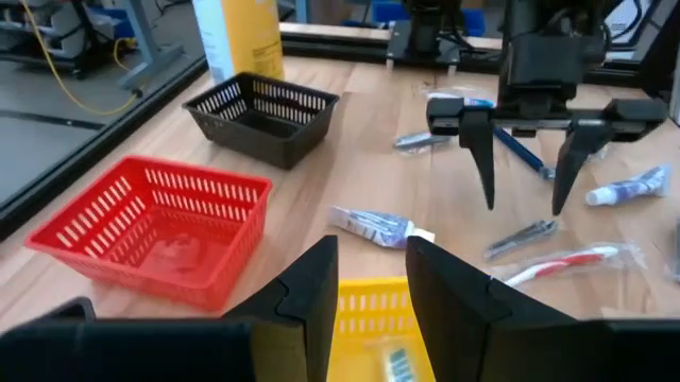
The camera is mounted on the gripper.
Please report the distance between the lens and the spot at pixel column 184, row 299. (Unit: inches) Answer in a sentence. Answer: The distance between the camera and the spot at pixel column 184, row 299 comes out to 10.3 inches.
how far away is the spot at pixel column 159, row 268 from the camera in this shot
(Unit: inches) Answer in a sentence. Answer: The range from the camera to the spot at pixel column 159, row 268 is 11.6 inches.
Which has more distance from the camera: the spot at pixel column 443, row 212 or the spot at pixel column 173, row 259? Answer in a sentence. Answer: Looking at the spot at pixel column 173, row 259 and the spot at pixel column 443, row 212, the one further back is the spot at pixel column 443, row 212.
Need the closer of the spot at pixel column 459, row 176 and the spot at pixel column 204, row 254 to the camera. Answer in a sentence. Answer: When the spot at pixel column 459, row 176 and the spot at pixel column 204, row 254 are compared by distance to the camera, the closer is the spot at pixel column 204, row 254.
What's the z-distance of the spot at pixel column 236, row 185 from the camera, in inches? Answer in a sentence. Answer: From the lens, the spot at pixel column 236, row 185 is about 11.9 inches away.
